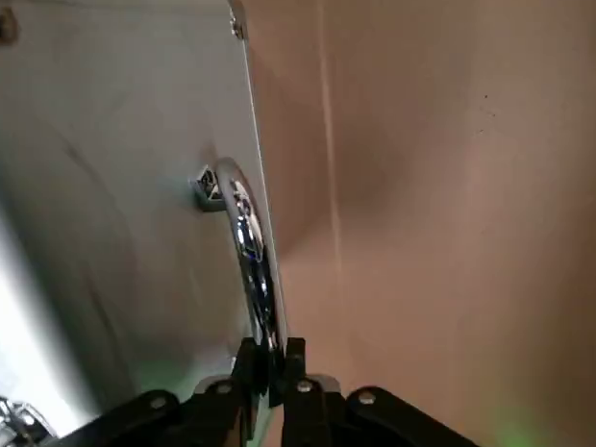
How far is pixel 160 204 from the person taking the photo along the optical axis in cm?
14.4

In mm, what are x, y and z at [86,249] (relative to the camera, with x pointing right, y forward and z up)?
(-63, 109, -8)

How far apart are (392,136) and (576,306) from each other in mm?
274

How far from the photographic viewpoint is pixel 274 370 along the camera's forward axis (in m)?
0.139

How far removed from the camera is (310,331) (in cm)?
44.6

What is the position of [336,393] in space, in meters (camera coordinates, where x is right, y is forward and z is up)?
(0.012, 0.114, -0.052)

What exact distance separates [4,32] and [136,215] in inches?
2.42

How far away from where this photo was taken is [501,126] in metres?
0.322

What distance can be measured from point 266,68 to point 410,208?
0.613 feet

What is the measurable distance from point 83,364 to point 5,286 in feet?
0.101

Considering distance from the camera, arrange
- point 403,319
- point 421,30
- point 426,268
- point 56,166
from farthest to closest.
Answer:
point 403,319, point 426,268, point 421,30, point 56,166

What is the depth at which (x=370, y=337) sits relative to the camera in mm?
442

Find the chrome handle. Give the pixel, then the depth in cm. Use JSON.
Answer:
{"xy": [244, 243], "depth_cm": 14.1}

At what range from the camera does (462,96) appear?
1.034 ft

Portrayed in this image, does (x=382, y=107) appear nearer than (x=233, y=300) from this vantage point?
No

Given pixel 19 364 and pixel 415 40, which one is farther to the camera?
pixel 415 40

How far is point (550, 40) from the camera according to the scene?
0.954 feet

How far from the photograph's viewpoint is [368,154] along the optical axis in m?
0.345
